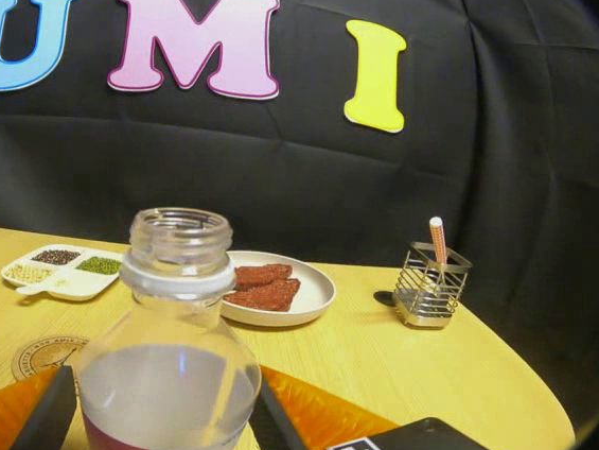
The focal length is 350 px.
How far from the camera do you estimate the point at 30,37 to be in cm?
46.3

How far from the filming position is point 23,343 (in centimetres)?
20.8

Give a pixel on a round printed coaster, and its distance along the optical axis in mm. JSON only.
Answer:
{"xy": [41, 355], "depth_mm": 200}

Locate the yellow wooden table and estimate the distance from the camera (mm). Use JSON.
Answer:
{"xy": [411, 375], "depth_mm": 309}

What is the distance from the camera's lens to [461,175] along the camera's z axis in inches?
32.15

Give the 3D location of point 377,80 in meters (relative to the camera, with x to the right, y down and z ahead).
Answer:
(0.200, -0.352, 0.700)

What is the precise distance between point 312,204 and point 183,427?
2.101 ft

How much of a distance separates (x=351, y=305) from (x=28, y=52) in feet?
2.642

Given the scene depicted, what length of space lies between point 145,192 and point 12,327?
0.435m

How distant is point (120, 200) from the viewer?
604 millimetres

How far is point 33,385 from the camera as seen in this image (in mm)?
90

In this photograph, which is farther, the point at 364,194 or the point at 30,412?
the point at 364,194

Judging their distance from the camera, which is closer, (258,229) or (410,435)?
(410,435)

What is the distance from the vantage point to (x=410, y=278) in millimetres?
478

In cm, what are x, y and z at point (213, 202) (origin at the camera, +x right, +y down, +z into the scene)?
(-16.5, -5.1, 65.6)

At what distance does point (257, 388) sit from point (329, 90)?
0.678 meters

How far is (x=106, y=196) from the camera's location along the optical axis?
59.4 cm

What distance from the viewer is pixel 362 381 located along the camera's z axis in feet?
0.952

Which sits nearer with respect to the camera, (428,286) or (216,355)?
(216,355)

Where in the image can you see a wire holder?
[429,286]
